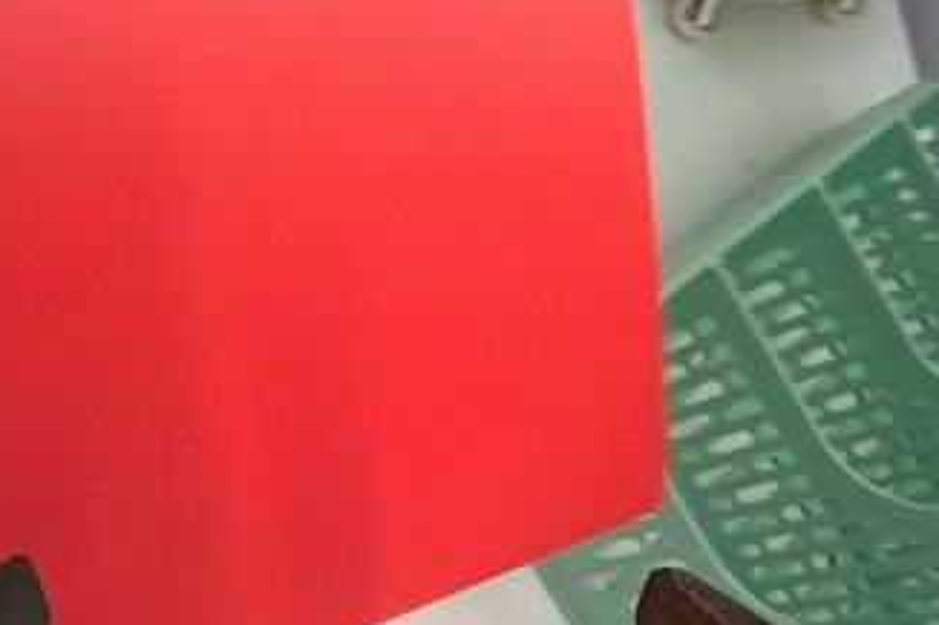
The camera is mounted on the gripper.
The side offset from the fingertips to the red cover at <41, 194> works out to 6.5 centimetres to the left.
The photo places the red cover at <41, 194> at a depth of 23.1 centimetres.
